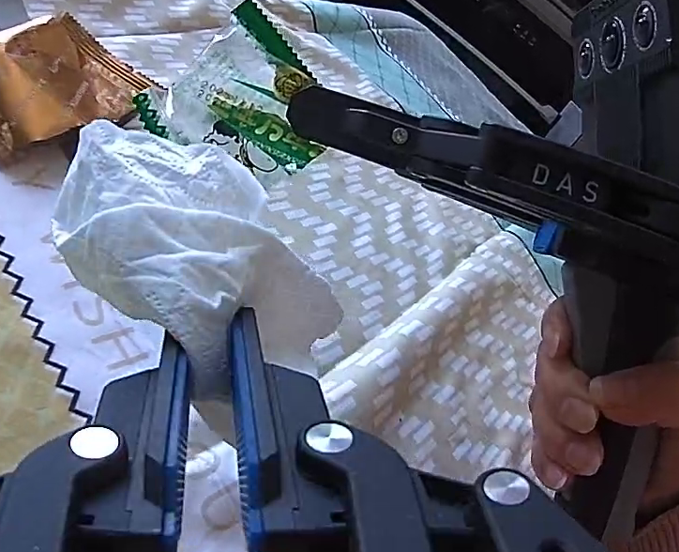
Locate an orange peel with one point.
Not in view.
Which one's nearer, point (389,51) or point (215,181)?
Point (215,181).
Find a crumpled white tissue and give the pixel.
(164,232)
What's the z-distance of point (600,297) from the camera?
19.6 centimetres.
